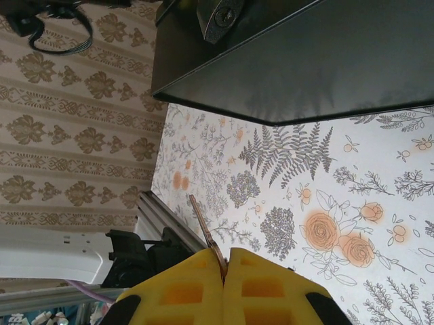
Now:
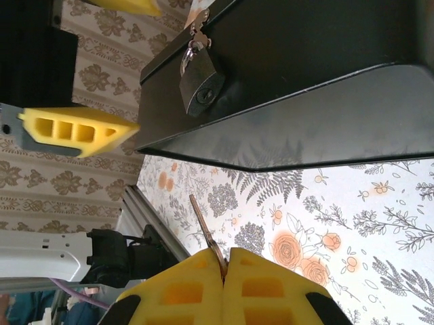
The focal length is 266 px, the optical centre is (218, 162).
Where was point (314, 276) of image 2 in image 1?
[356, 253]
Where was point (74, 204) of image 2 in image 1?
[89, 215]
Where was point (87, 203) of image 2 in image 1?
[102, 213]
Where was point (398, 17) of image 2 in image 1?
moved
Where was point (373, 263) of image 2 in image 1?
[427, 228]
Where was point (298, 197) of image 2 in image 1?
[326, 171]
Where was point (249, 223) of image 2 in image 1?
[274, 207]
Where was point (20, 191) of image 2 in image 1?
[36, 205]
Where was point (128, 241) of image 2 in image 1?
[147, 246]
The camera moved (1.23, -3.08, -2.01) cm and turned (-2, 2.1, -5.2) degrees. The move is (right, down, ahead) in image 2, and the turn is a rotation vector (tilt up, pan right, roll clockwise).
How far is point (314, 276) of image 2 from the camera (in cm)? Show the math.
Same point in image 1: (356, 253)
Lens distortion: small
With the camera's turn undone = (356, 253) rotated by (2, -2.1, 5.2) degrees = (334, 253)
Parallax in y = 253 - 276 = -23 px
Pixels from centre = 253 - 162 = 91 px
Depth = (focal length * move down - pixels from centre * move ahead) / parallax = (266 * (-3.08) - 91 * (-2.01)) / (-23) = (-819.28 - (-182.91)) / (-23) = -636.37 / (-23) = 27.7 cm
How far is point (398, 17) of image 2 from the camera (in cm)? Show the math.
Same point in image 1: it moved, so can't triangulate
Depth: about 8.6 cm
